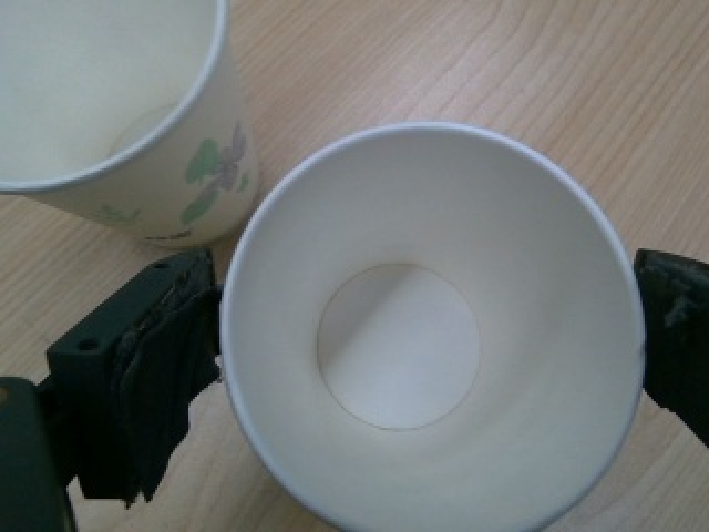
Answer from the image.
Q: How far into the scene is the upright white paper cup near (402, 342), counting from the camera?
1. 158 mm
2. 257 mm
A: 1. 158 mm
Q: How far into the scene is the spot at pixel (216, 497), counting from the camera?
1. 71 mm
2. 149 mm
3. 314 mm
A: 2. 149 mm
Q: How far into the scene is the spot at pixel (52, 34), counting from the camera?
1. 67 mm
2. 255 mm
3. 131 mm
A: 3. 131 mm
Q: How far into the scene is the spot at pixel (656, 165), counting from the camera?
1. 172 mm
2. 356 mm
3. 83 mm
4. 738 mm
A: 1. 172 mm
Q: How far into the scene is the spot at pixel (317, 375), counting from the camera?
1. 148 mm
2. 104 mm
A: 1. 148 mm
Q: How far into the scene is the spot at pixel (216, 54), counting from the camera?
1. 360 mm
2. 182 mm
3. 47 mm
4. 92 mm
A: 4. 92 mm
